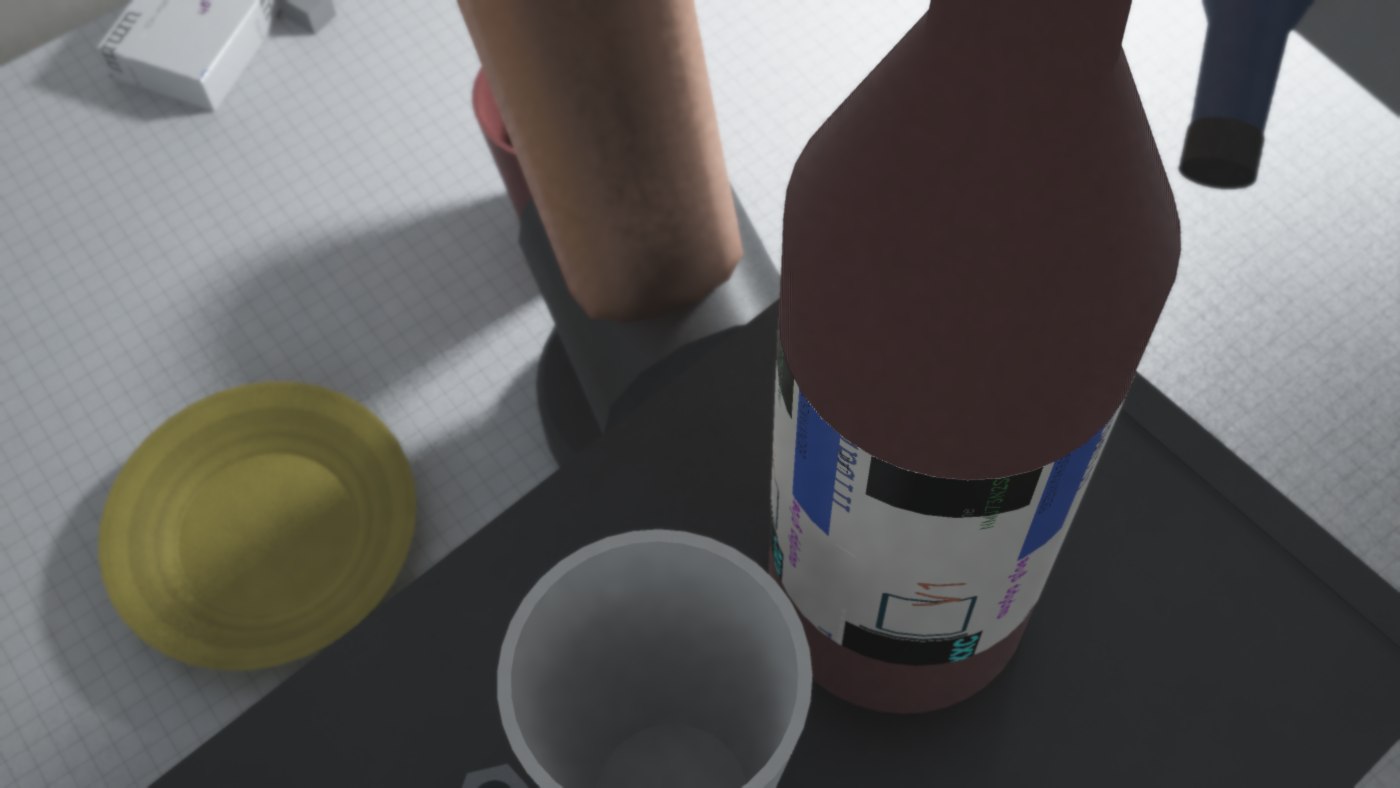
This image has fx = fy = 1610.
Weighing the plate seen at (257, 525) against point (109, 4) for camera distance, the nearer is the plate seen at (257, 525).
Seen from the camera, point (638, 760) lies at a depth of 44.5 centimeters.
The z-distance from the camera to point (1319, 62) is 95.9 centimeters.
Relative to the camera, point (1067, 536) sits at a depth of 47.9 centimeters.
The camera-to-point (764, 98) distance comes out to 95.4 centimeters.
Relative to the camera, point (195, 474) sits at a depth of 83.3 centimeters.
